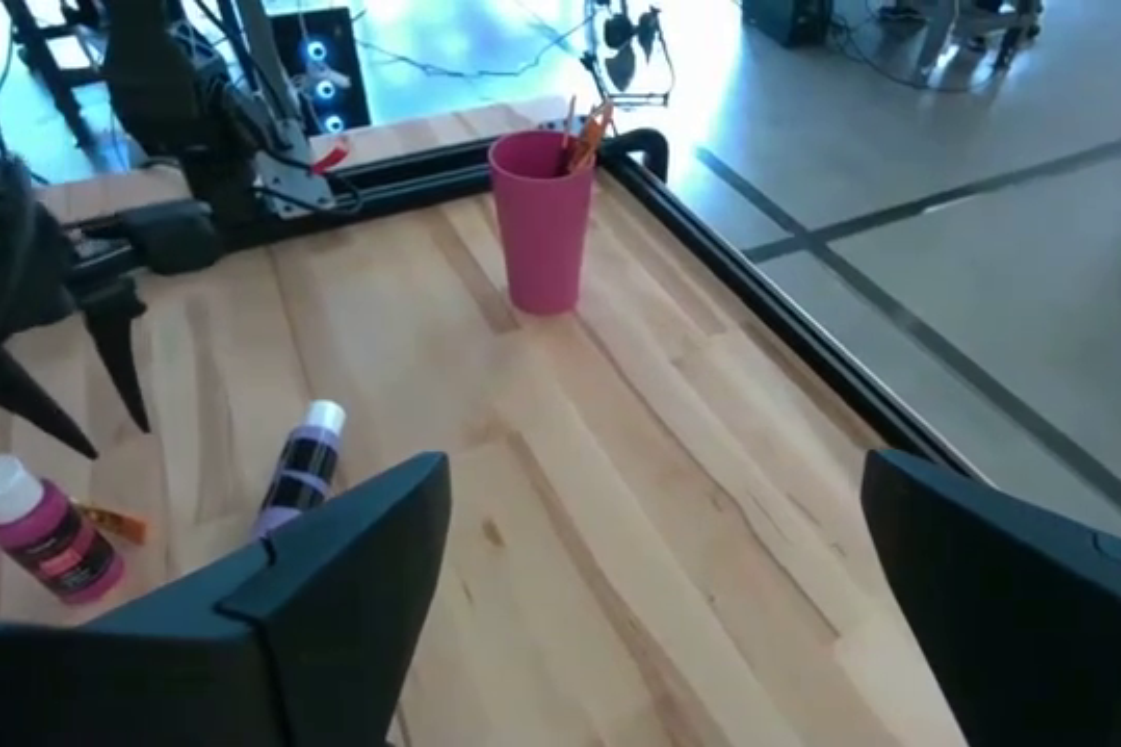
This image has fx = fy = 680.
Q1. Would a robot be mistaken if it reported that the pink bottle at (28, 519) appears left of the pink cup in the camera image?
A: yes B: no
A1. B: no

Q2. Considering only the pink cup and the pink bottle at (28, 519), is the pink bottle at (28, 519) in the foreground or the background?
A: the background B: the foreground
A2. B: the foreground

Q3. For someone facing the camera, would it be right to tell them the pink bottle at (28, 519) is on their left compared to the pink cup?
A: yes B: no
A3. B: no

